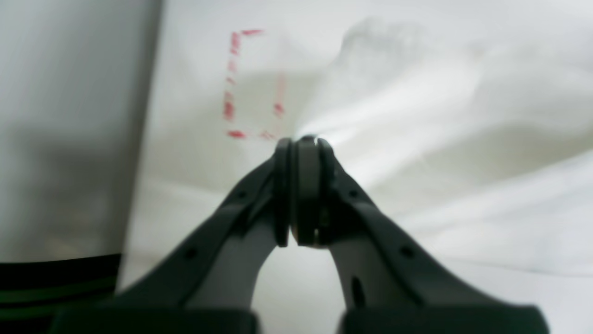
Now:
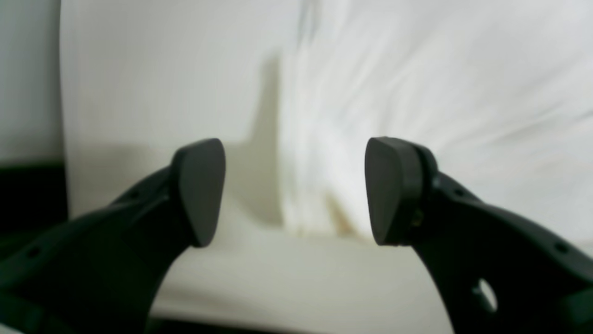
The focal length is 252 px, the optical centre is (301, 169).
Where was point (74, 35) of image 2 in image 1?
[144, 194]
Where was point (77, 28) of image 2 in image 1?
[147, 190]
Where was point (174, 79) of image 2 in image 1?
hidden
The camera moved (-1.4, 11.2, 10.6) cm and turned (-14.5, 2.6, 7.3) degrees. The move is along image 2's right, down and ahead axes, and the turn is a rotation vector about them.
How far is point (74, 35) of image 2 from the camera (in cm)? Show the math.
Same point in image 1: (144, 194)
Lens distortion: small
With the camera's turn undone = (144, 194) rotated by (14.5, -2.6, -7.3) degrees = (129, 151)
Parallax in y = 151 - 35 = 116 px
Pixels from centre = 151 - 169 = -18 px
Depth = (focal length · move down - pixels from centre · move ahead) / parallax = (252 · 11.2 - (-18) · 10.6) / 116 = (2822.4 - (-190.8)) / 116 = 3013.2 / 116 = 26.0 cm
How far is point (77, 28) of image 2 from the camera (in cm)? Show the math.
Same point in image 1: (147, 190)
Lens distortion: small
With the camera's turn undone = (147, 190) rotated by (14.5, -2.6, -7.3) degrees = (131, 147)
Parallax in y = 147 - 28 = 119 px
Pixels from centre = 147 - 169 = -22 px
Depth = (focal length · move down - pixels from centre · move ahead) / parallax = (252 · 11.2 - (-22) · 10.6) / 119 = (2822.4 - (-233.2)) / 119 = 3055.6 / 119 = 25.7 cm
